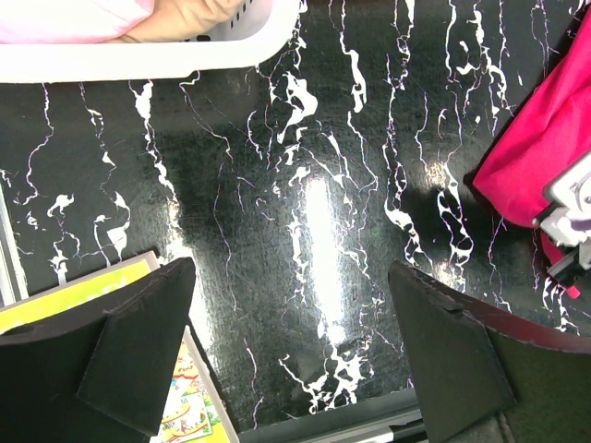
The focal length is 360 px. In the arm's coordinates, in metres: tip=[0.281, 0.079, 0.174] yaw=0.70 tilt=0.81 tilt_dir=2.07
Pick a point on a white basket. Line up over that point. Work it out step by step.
White basket: at (249, 39)
Spot straight below the gripper: (254, 232)
Offset right in the picture ≈ -0.014 m
Offset up in the picture ≈ 0.115 m
Picture right, in the arm's axes = (cos(yaw), sin(yaw)) = (cos(0.70), sin(0.70)) = (0.765, 0.644)
Picture up, in the arm's axes = (-sin(yaw), cos(yaw)) = (-0.644, 0.765)
Move = offset right * picture right + offset up * picture up = -0.014 * (0.765, 0.644) + 0.115 * (-0.644, 0.765) = (-0.085, 0.079) m
Target = tip + move = (0.281, 0.079) + (-0.085, 0.079) = (0.196, 0.158) m
Distance to move = sqrt((-0.085)^2 + 0.079^2) = 0.116 m
Already lined up (within 0.02 m)? 0.116 >= 0.02, so no
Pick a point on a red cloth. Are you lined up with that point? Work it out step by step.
Red cloth: at (547, 137)
Spot straight below the gripper: (254, 232)
Offset right in the picture ≈ 0.270 m
Offset up in the picture ≈ 0.091 m
Picture right, in the arm's axes = (cos(yaw), sin(yaw)) = (cos(0.70), sin(0.70)) = (0.765, 0.644)
Picture up, in the arm's axes = (-sin(yaw), cos(yaw)) = (-0.644, 0.765)
Move = offset right * picture right + offset up * picture up = 0.270 * (0.765, 0.644) + 0.091 * (-0.644, 0.765) = (0.148, 0.243) m
Target = tip + move = (0.281, 0.079) + (0.148, 0.243) = (0.429, 0.322) m
Distance to move = sqrt(0.148^2 + 0.243^2) = 0.285 m
Lined up (within 0.02 m)? 0.285 >= 0.02, so no
